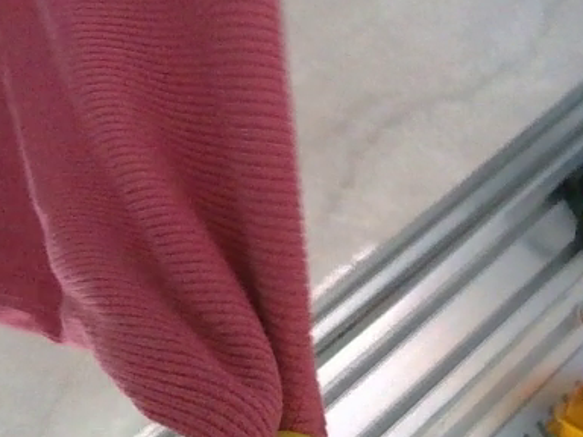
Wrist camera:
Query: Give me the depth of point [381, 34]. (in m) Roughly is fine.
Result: 0.30 m
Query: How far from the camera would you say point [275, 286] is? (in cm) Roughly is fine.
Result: 10 cm
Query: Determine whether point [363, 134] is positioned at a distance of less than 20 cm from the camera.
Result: Nope
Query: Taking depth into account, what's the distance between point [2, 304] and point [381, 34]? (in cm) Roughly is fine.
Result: 21 cm
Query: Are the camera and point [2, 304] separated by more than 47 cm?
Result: Nope
